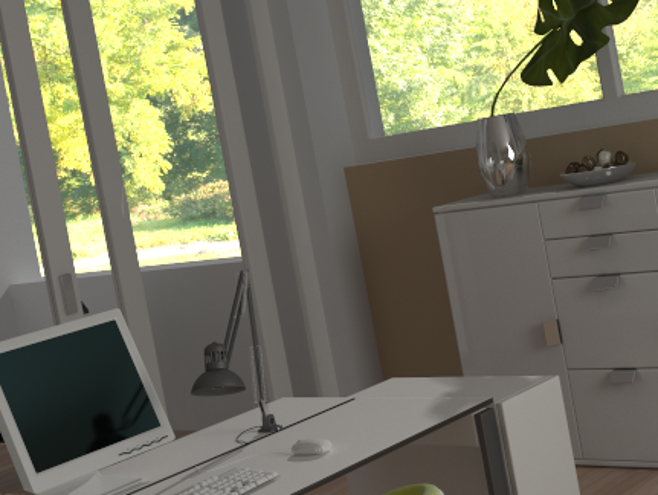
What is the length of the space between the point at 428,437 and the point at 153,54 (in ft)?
8.24

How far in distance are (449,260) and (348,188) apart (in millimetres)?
932

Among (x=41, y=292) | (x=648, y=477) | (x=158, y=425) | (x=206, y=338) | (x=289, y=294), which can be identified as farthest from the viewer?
(x=41, y=292)

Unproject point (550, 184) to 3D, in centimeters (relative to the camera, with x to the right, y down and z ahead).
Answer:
(93, -27, 567)

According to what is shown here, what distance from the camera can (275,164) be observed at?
625 centimetres

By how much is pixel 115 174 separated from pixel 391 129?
4.79ft

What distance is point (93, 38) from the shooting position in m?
5.43

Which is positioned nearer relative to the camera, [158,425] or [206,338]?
[158,425]

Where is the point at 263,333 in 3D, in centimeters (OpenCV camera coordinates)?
(-29, 38, 601)

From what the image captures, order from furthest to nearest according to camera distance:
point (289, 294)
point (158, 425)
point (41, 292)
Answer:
point (41, 292)
point (289, 294)
point (158, 425)

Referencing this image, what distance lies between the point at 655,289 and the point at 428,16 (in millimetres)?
1748

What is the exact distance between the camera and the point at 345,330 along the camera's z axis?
249 inches

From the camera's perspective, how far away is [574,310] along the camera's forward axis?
17.3 feet

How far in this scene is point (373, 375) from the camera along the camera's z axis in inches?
253

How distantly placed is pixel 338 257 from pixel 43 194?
5.38 feet

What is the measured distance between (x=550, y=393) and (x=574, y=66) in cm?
174

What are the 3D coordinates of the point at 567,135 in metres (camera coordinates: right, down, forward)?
(0.98, -0.47, 5.57)

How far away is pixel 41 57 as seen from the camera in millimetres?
5229

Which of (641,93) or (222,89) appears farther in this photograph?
(222,89)

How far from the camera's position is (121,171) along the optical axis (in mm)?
5487

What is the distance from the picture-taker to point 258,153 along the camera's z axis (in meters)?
6.17

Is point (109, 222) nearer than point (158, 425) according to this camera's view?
No

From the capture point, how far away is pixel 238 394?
5.89 metres
